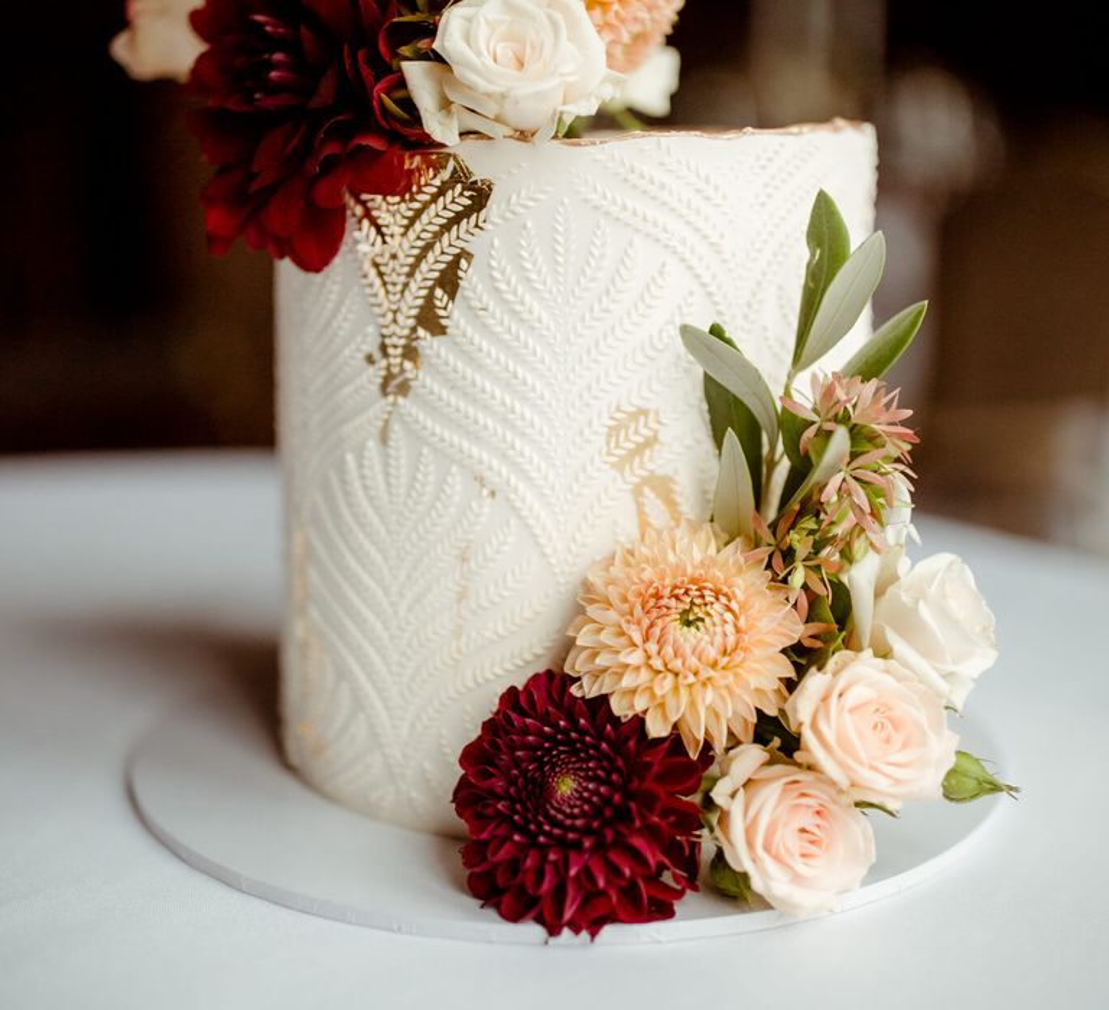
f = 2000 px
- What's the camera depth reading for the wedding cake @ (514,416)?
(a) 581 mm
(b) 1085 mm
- (a)
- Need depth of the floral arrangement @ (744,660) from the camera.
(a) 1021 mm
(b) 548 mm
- (b)
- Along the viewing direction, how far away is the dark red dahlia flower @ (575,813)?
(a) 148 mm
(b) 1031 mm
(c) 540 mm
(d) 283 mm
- (c)
